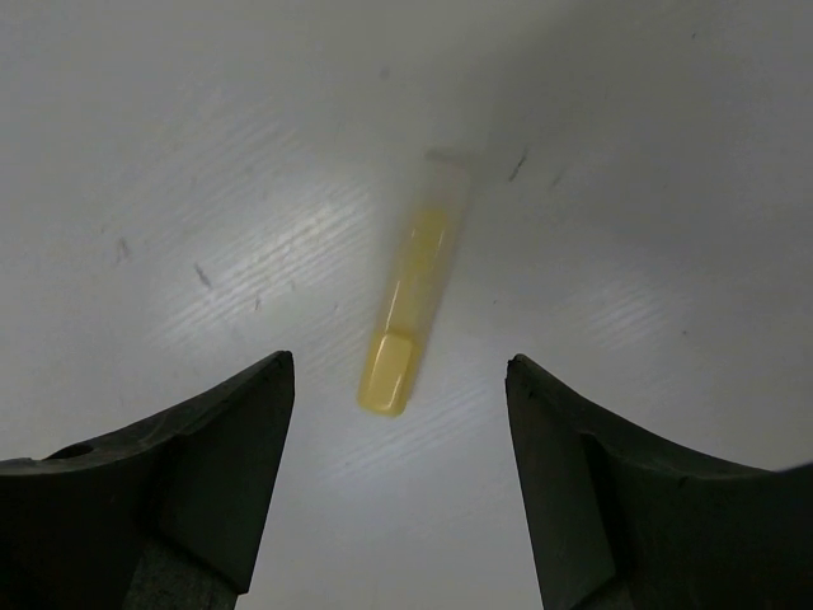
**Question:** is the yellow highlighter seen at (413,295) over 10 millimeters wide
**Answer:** Yes.

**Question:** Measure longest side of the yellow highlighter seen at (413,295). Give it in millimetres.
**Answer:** 121 millimeters.

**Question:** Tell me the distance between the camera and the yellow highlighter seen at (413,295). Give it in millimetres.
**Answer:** 217 millimeters.

